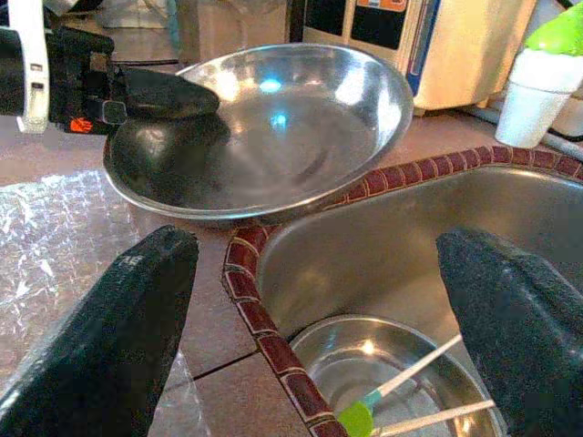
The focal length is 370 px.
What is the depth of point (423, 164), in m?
0.297
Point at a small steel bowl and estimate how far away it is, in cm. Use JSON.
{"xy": [311, 114], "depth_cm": 26.0}
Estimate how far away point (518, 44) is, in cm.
39.0
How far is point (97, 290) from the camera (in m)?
0.065
